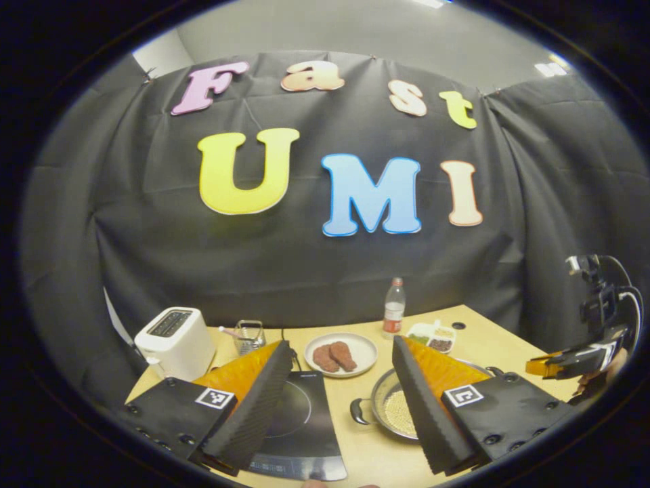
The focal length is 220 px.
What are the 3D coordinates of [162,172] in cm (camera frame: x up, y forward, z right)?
(29.9, 59.0, -60.3)

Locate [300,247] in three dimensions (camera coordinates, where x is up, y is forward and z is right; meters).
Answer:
(-0.011, 0.699, -0.080)

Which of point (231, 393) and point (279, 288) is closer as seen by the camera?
point (231, 393)

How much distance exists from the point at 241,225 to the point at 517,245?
50.76 inches

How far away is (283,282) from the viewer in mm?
710

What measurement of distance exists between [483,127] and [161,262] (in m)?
1.596

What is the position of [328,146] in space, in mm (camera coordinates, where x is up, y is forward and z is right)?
(386, 682, 7)

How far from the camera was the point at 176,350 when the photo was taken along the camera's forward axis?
0.360 metres

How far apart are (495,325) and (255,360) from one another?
2.804 feet

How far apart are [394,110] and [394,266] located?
28.10 inches

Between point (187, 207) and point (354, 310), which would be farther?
point (354, 310)

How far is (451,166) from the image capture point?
2.352 ft

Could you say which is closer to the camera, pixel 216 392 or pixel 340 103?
pixel 216 392

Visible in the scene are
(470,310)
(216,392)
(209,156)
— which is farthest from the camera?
(470,310)

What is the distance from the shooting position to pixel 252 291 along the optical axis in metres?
0.700

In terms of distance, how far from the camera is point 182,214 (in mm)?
621

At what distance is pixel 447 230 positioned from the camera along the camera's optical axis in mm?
753

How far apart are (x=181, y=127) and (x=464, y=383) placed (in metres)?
1.007

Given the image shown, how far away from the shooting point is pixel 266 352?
0.120 m

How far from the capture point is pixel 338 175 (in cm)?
68.7

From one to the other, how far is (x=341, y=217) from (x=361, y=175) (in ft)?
0.598

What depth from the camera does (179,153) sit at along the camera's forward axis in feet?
1.956

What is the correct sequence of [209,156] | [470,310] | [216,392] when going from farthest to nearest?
[470,310] > [209,156] > [216,392]
